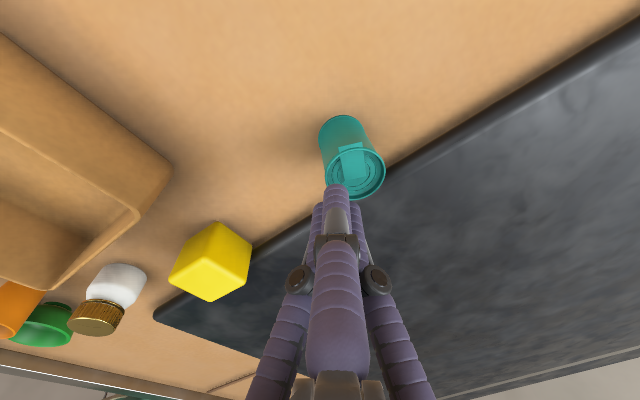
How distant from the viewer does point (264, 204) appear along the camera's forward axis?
0.23 meters

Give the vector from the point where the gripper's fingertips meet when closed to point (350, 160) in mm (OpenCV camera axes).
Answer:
(9, -32, 11)

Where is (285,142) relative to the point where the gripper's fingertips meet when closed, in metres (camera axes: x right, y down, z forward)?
(-0.037, -0.054, 0.060)

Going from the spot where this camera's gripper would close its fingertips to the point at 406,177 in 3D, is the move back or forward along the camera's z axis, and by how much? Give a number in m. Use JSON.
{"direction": "forward", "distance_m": 0.067}

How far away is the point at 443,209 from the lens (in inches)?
8.84

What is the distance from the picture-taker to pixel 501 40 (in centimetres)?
16.1

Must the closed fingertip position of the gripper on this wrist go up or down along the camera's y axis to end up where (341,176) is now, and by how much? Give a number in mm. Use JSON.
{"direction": "up", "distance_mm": 23}

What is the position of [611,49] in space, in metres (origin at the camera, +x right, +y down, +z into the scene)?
(0.185, -0.096, 0.154)

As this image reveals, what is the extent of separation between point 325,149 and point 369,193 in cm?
4.1

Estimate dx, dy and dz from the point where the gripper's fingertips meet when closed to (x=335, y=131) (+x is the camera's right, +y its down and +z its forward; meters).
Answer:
(0.002, -0.055, 0.032)

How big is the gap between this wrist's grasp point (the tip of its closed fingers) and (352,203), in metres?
0.01

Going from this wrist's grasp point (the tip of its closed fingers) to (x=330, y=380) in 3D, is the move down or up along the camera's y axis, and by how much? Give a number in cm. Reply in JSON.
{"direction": "down", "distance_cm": 2.4}

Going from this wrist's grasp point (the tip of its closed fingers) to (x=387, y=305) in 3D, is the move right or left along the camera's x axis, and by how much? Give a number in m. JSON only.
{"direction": "right", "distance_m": 0.017}

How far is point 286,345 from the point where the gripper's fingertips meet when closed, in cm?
6.7

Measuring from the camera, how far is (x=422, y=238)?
247 millimetres

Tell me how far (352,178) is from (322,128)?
5.6 cm

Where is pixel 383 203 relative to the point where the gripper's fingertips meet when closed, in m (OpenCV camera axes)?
(0.047, -0.005, 0.082)

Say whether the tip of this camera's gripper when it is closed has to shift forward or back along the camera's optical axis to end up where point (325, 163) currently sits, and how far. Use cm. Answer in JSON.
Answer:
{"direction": "forward", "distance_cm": 2.1}

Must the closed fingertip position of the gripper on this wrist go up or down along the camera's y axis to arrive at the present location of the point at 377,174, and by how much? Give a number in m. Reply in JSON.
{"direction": "up", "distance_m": 0.025}

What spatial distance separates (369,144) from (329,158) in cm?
2.7
